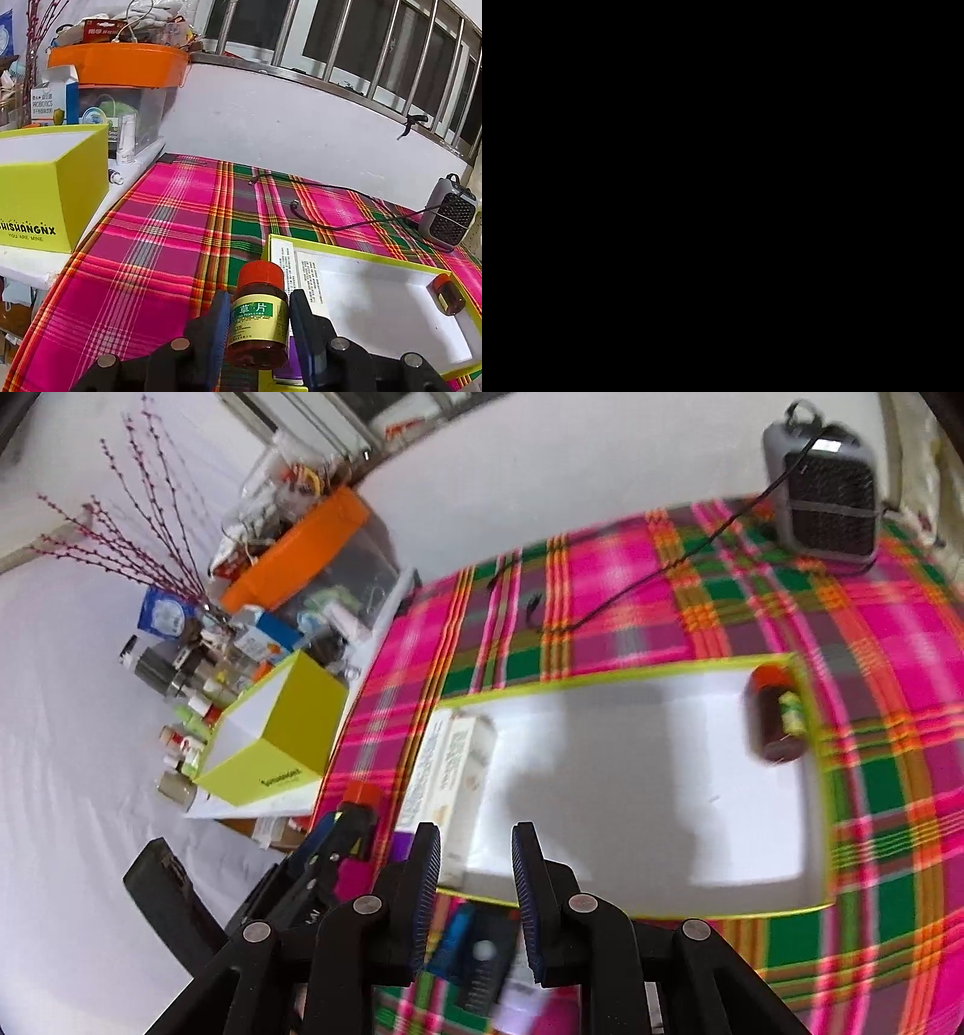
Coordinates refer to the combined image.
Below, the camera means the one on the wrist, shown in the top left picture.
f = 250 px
nearer the camera, the orange lid at <121, 64> or the bottle at <259, 318>: The bottle
nearer the camera, the white carton at <303, 271> or the grey heater at <450, 213>: The white carton
nearer the camera, the spot at <316, 281> or the spot at <419, 186>: The spot at <316, 281>
nearer the camera, the spot at <63, 197> or the plaid cloth at <150, 255>: The spot at <63, 197>
nearer the camera, the tray at <383, 312> or the spot at <220, 59>: The tray at <383, 312>
